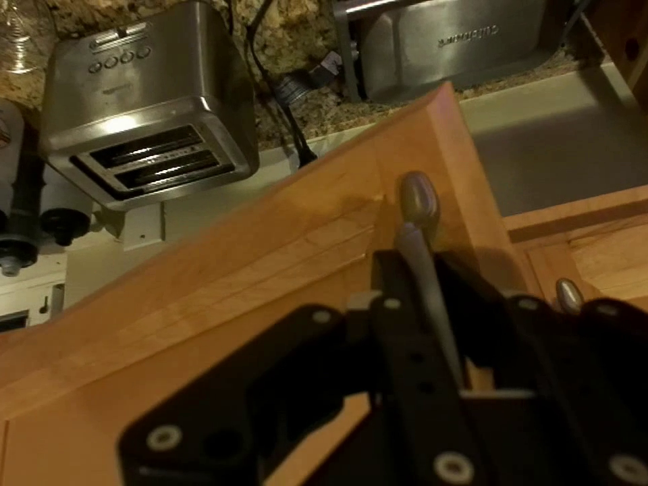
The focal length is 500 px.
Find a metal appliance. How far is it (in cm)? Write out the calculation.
Position in the image: (150, 125)
Edge pixels: (117, 27), (172, 197)
Apparent span = √((172 − 117)² + (197 − 27)²) = 179 px
Physical span ≈ 24.1 cm
Distance from the camera = focal length × physical span ÷ apparent span = 500 × 24.1 ÷ 179 = 67.3 cm
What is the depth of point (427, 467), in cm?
6.9
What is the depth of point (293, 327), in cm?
11.5
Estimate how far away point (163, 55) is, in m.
0.635
